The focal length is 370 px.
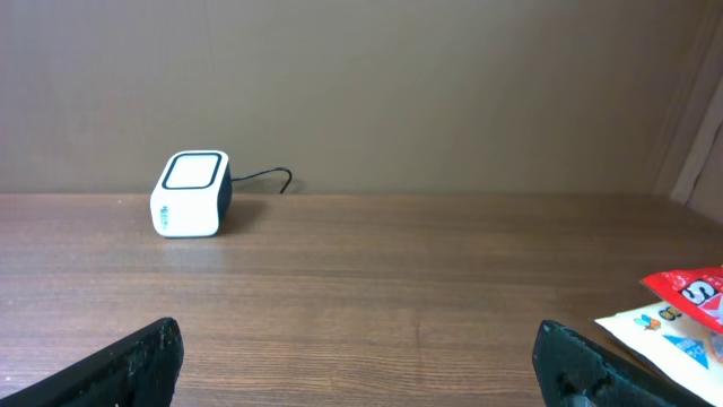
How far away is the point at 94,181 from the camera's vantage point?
647mm

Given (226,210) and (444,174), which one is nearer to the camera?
(226,210)

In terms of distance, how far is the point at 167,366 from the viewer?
8.8cm

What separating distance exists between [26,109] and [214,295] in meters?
0.50

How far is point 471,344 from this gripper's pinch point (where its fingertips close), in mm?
277

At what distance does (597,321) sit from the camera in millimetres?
342

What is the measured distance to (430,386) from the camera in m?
0.29

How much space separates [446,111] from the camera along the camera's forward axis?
1.929 ft

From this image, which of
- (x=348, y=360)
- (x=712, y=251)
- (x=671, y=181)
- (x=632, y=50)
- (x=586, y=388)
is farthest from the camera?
(x=671, y=181)

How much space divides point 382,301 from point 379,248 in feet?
0.34

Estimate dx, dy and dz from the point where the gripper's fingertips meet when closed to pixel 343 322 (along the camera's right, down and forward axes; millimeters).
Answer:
(-14, 83, 264)

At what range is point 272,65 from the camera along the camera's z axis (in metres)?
0.56

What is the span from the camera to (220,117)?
0.60 m

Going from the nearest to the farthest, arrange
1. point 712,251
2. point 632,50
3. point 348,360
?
point 348,360, point 712,251, point 632,50

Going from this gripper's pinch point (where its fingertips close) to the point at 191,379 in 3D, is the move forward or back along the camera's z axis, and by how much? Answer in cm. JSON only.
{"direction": "forward", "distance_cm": 20.3}

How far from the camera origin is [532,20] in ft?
1.74

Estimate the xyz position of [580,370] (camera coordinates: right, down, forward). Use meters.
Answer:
(0.046, 0.035, 0.076)

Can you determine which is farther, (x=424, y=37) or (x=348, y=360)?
(x=424, y=37)

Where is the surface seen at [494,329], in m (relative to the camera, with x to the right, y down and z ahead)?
(0.130, 0.122, 0.350)

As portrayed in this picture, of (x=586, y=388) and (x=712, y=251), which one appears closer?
(x=586, y=388)

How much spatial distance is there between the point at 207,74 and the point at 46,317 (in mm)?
382

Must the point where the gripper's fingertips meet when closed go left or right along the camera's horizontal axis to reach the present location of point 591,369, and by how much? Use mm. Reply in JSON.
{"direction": "right", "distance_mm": 47}

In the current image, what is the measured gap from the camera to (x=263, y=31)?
1.771ft

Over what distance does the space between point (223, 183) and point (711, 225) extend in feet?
2.36

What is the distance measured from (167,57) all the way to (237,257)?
1.108ft

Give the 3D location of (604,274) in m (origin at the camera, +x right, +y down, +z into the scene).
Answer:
(0.292, 0.085, 0.430)

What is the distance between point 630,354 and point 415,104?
16.51 inches
